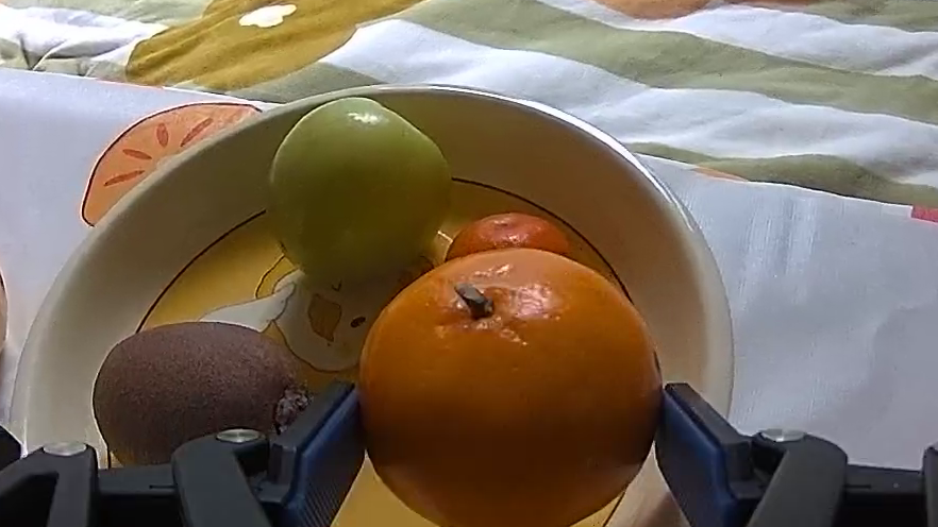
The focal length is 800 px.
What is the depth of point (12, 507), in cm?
7.4
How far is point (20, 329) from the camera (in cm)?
25.5
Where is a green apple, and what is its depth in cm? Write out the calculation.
Position in the image: (359, 187)
Endpoints: (302, 269), (407, 122)
Size in pixels = √((407 - 302)² + (269 - 122)²) = 181 px
Real size ≈ 5.4 cm
Distance = focal length · real size / size in pixels = 800 · 5.4 / 181 = 23.9 cm
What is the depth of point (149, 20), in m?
0.775
